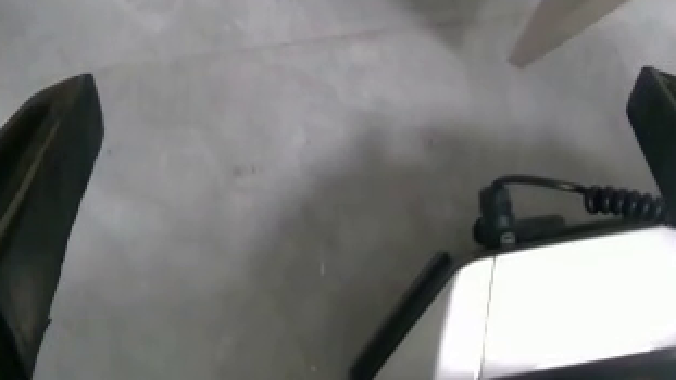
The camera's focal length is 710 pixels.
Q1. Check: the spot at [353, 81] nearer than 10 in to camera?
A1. No

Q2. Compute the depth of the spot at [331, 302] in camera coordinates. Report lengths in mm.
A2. 758

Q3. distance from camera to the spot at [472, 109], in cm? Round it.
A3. 77

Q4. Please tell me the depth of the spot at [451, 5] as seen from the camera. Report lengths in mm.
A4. 775

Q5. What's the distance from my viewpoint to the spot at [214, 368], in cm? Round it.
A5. 75

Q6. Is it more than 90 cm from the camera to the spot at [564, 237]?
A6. No

